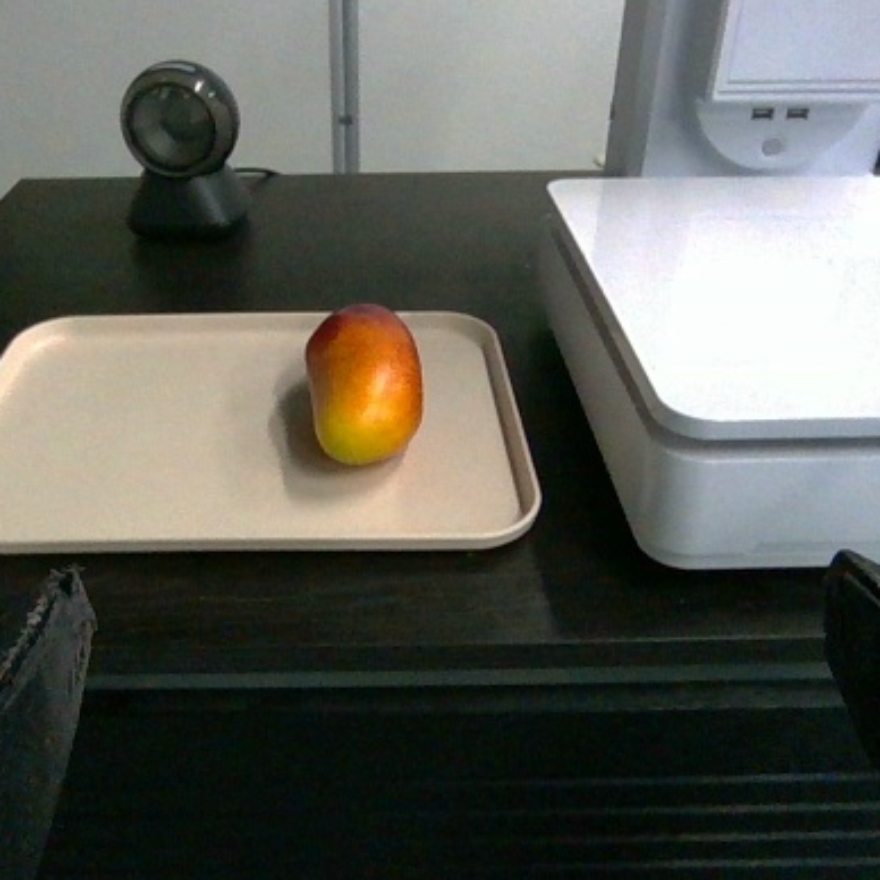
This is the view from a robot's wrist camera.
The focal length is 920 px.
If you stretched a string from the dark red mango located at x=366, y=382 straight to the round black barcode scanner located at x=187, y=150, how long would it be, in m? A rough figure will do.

It comes to 0.35m.

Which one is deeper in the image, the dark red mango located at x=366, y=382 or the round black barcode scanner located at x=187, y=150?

It would be the round black barcode scanner.

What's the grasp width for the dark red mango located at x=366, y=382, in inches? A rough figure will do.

2in or so.

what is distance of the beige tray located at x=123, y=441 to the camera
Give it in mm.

Looks like 490mm.

